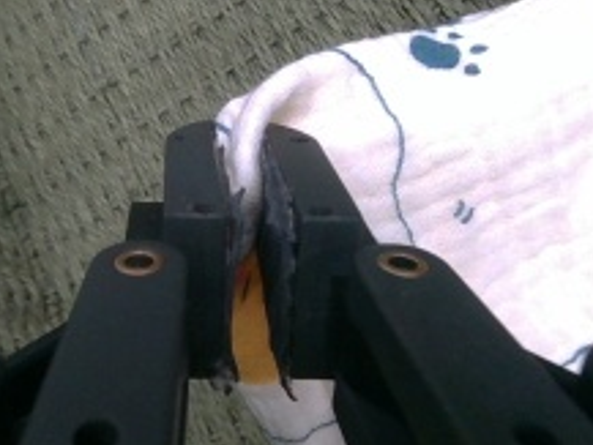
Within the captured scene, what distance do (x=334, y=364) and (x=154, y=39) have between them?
187 millimetres

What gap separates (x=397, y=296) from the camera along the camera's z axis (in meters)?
0.074

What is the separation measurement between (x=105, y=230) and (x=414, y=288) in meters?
0.173

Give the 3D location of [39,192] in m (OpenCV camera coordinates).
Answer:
(-0.107, -0.012, 0.232)

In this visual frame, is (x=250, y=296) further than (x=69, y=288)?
No

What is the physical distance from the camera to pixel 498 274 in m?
0.156

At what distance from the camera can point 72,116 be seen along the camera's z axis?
237 millimetres

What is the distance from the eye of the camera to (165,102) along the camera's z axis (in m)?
0.230

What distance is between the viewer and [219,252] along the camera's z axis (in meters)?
0.085

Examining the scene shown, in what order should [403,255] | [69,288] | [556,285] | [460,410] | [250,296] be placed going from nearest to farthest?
[460,410] → [403,255] → [250,296] → [556,285] → [69,288]

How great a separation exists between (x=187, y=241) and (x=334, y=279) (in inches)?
0.85

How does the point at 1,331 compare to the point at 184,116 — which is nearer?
the point at 1,331

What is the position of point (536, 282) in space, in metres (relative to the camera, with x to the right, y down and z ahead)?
(0.056, 0.014, 0.155)

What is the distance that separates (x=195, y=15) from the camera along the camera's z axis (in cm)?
23.6

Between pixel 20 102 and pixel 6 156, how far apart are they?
0.084 feet

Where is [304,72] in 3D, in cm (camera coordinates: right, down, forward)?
(0.2, -3.7, 14.5)

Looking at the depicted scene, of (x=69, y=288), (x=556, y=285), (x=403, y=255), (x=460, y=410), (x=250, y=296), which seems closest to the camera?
(x=460, y=410)

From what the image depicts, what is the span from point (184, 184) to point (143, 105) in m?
0.153

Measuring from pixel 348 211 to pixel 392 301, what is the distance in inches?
0.74

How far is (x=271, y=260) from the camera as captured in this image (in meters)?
0.096

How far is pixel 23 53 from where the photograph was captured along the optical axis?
0.247 meters

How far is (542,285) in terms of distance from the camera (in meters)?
0.154

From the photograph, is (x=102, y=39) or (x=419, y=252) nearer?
(x=419, y=252)
